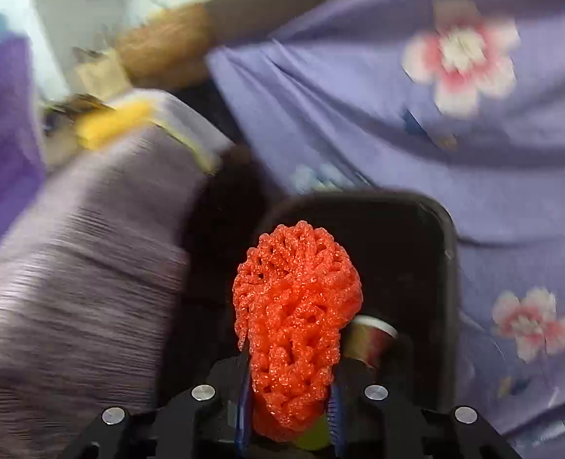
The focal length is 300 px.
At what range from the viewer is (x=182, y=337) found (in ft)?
0.716

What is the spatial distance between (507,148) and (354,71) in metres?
0.238

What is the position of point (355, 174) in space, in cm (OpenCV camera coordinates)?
(12.1, -9.4, 48.6)

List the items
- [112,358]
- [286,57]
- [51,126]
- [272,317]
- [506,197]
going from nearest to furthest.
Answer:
1. [272,317]
2. [112,358]
3. [51,126]
4. [506,197]
5. [286,57]

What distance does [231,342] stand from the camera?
265 mm

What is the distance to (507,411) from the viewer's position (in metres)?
0.306

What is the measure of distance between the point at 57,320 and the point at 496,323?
1.744 ft

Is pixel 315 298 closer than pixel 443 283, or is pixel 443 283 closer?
pixel 315 298

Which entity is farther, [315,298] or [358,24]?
[358,24]

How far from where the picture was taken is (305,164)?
1.820 ft

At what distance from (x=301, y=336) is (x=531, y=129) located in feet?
1.089

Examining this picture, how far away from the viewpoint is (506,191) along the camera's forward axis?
1.051 ft

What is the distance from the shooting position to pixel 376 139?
1.405ft

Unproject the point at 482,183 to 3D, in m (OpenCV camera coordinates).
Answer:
(0.276, -0.071, 0.347)

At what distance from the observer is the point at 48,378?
4.76 inches

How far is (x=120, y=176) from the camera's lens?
0.196m

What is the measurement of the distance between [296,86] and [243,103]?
0.116 m
